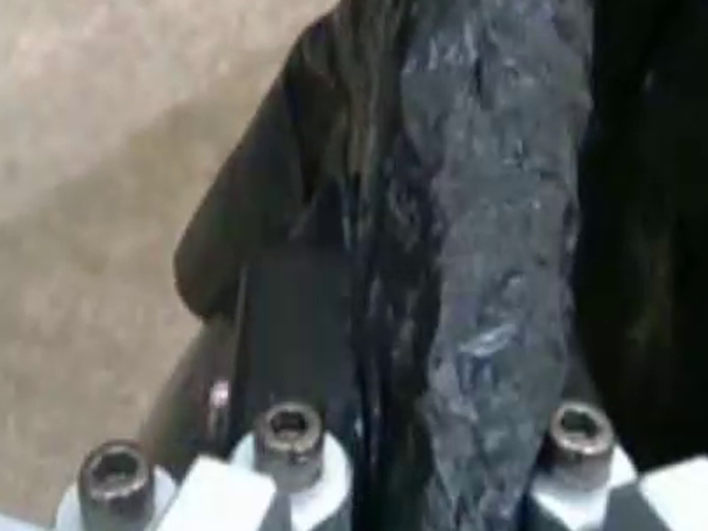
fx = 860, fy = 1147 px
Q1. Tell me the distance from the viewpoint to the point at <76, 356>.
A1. 0.386 m.

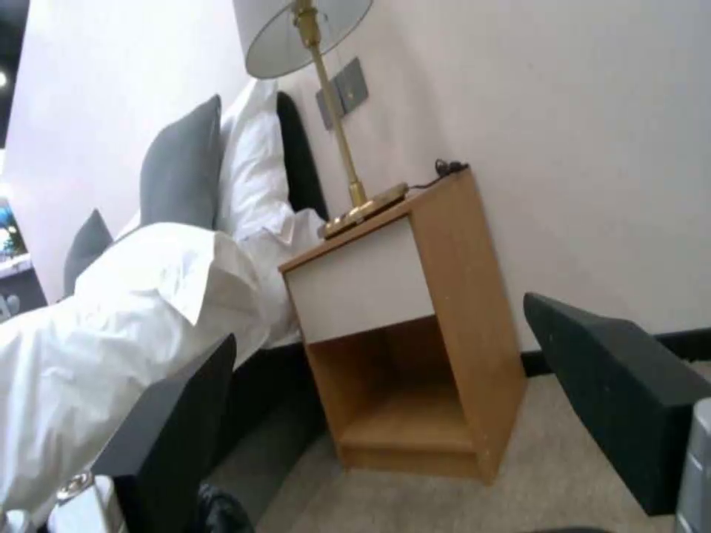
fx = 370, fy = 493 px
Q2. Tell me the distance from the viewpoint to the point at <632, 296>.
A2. 0.740 m.

